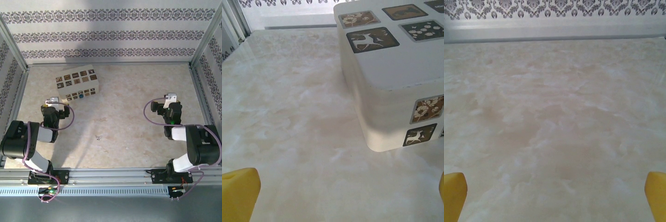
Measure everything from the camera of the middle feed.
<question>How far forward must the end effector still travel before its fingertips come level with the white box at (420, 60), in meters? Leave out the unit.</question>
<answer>0.068</answer>
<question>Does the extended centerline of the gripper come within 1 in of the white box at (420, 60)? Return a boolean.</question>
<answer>False</answer>
